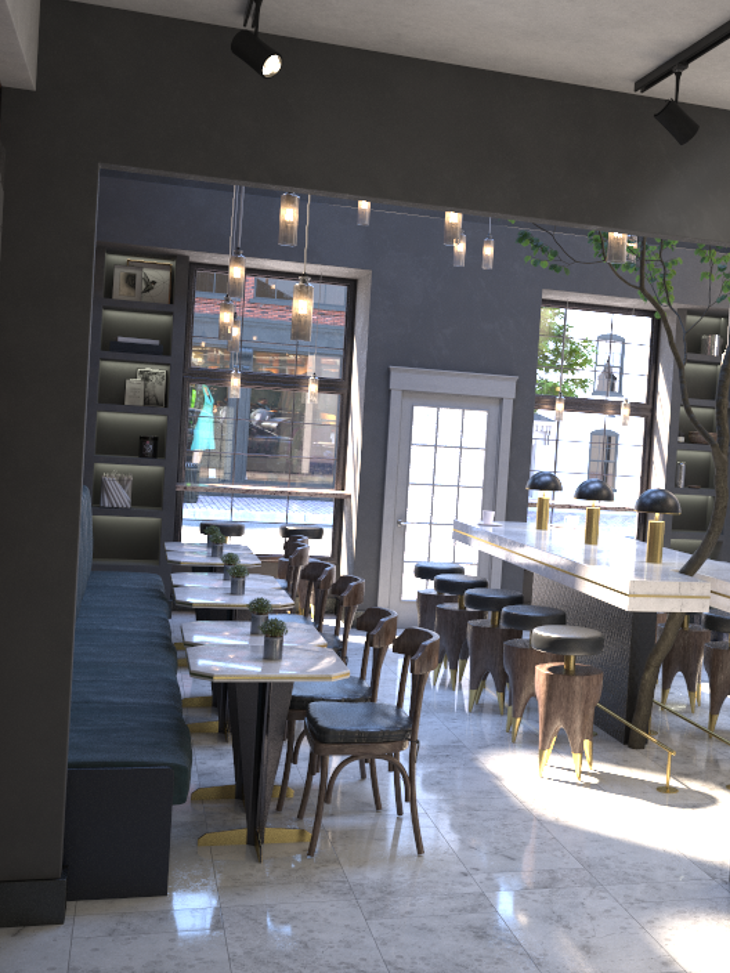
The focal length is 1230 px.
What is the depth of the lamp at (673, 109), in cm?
407.6
